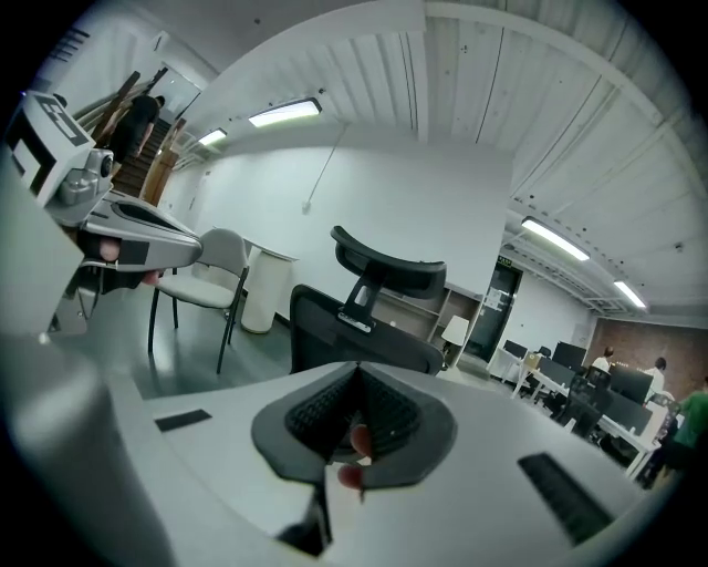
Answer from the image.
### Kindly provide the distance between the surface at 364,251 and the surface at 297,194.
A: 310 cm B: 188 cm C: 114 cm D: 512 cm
B

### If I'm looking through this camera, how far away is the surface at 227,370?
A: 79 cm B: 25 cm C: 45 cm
A

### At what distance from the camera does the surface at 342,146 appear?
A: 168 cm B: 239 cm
A

